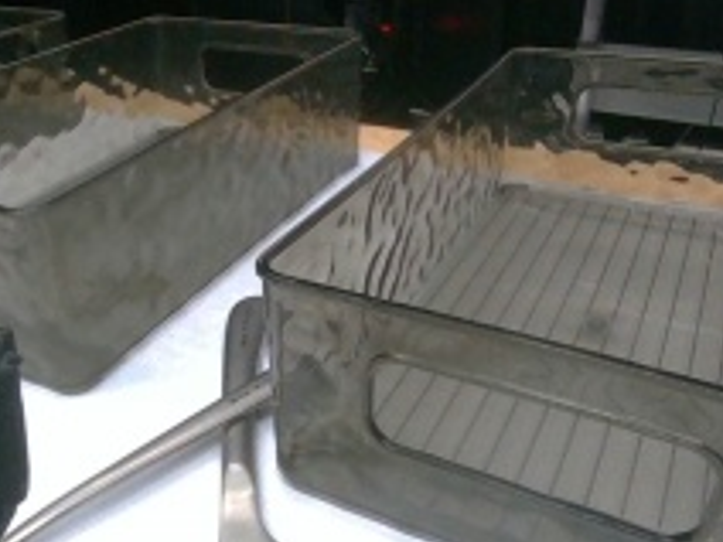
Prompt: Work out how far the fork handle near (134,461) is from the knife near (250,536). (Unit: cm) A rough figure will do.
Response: 5

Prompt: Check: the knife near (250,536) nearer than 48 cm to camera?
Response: Yes

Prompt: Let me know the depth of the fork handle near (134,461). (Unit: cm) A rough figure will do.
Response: 22

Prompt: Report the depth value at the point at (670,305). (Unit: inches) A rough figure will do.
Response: 13

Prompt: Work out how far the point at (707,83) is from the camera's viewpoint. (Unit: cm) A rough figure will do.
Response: 36

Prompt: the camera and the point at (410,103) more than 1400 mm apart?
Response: Yes

